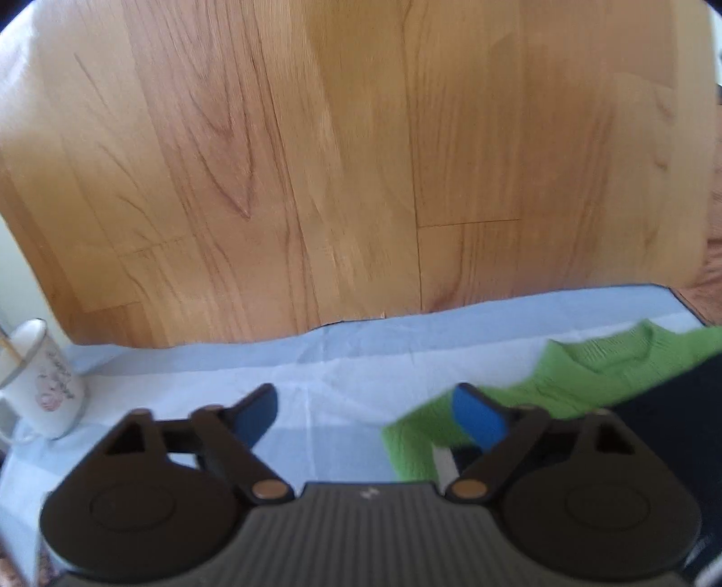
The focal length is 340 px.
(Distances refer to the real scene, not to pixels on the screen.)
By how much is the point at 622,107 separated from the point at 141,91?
1.203 ft

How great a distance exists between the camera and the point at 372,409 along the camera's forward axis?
222mm

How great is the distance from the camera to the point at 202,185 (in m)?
0.215

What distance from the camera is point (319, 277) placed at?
0.274 metres

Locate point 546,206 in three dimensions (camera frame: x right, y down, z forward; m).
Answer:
(0.146, -0.087, 0.241)

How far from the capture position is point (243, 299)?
0.281 metres

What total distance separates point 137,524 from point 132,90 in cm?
25.2

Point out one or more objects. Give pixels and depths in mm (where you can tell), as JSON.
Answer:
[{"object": "wooden headboard", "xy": [361, 158], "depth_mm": 215}, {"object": "white mug", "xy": [39, 379]}]

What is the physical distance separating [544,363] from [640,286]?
190 millimetres

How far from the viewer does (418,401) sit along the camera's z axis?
0.223 m

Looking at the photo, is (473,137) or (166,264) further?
(166,264)

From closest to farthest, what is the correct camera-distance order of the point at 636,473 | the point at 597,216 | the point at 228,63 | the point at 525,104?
1. the point at 636,473
2. the point at 228,63
3. the point at 525,104
4. the point at 597,216

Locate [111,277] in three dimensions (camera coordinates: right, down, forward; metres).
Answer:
(-0.251, -0.032, 0.255)

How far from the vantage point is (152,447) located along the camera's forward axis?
67 millimetres

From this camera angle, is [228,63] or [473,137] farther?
[473,137]

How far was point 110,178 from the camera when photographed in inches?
7.58

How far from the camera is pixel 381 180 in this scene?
227 mm

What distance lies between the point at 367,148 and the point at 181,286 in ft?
0.652
